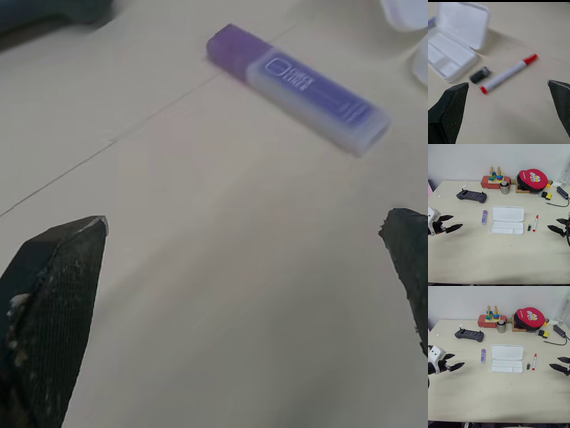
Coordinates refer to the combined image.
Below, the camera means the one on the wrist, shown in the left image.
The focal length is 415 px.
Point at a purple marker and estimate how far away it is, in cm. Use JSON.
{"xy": [298, 90], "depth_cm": 22.0}
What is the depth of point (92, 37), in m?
0.280
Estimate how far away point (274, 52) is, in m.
0.235
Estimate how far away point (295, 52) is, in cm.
24.6
